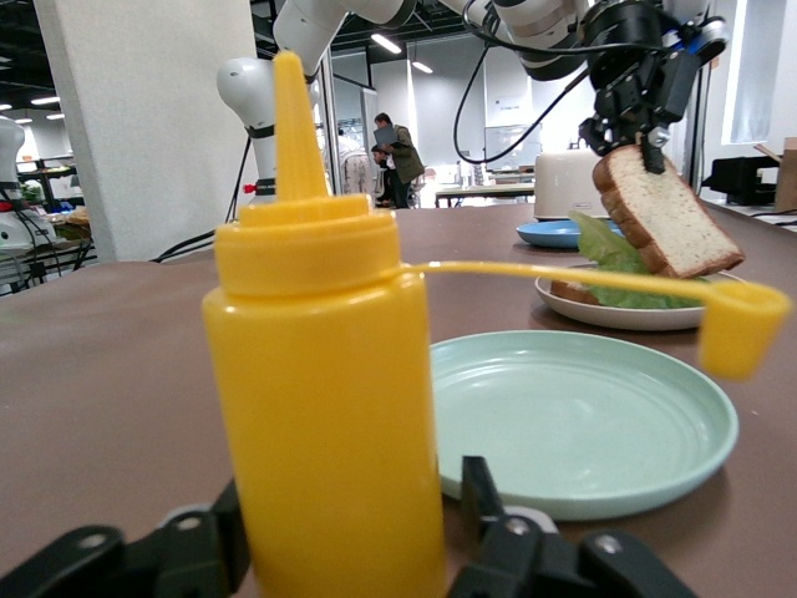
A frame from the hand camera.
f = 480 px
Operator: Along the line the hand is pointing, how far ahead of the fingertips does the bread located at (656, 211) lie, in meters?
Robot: 0.280 meters
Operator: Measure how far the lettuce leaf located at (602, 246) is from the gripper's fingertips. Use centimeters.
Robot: 39.0 centimeters
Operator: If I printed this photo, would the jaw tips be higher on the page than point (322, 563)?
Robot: Yes
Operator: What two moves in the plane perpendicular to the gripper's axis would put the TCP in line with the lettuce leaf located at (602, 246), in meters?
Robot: Right: 0.211 meters, up: 0.077 meters
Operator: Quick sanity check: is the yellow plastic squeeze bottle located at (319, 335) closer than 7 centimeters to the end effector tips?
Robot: No
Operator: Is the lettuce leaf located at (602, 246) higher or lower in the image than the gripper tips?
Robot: Higher
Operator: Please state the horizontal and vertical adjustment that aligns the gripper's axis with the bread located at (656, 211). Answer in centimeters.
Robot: Right: 24.4 centimeters, up: 10.9 centimeters
